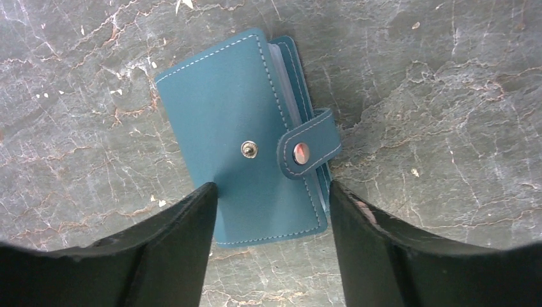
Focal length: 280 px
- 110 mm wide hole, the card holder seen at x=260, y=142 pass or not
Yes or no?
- Yes.
